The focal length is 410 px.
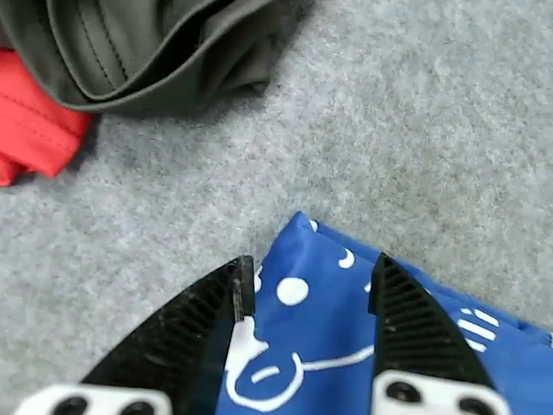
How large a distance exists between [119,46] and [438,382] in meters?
0.136

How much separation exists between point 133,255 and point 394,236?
109 mm

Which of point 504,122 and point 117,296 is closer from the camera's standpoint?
point 117,296

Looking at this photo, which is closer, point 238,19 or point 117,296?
point 238,19

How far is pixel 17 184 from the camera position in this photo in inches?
5.69

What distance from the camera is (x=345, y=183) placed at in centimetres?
17.4

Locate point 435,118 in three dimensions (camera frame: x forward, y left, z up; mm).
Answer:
(189, -73, 41)

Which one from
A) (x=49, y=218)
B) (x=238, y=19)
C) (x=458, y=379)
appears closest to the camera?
(x=458, y=379)

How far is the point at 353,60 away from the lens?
180 mm

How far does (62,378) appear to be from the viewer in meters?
0.144

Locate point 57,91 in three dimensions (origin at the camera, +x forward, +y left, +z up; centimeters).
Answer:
(12.9, 7.0, 3.7)

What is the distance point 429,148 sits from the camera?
0.187m

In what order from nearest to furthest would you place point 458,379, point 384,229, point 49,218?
1. point 458,379
2. point 49,218
3. point 384,229

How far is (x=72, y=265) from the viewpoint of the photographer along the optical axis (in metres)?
0.147

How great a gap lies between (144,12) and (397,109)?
11.2 centimetres

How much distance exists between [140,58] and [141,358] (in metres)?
0.100

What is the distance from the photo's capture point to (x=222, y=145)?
16.3 centimetres

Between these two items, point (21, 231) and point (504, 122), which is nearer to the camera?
point (21, 231)

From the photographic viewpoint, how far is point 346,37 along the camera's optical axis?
18.0cm

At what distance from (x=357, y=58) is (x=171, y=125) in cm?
8.7

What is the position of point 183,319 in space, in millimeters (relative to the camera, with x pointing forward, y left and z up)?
(99, 23, -27)

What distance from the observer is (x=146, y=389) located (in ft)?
0.255

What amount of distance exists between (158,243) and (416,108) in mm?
128
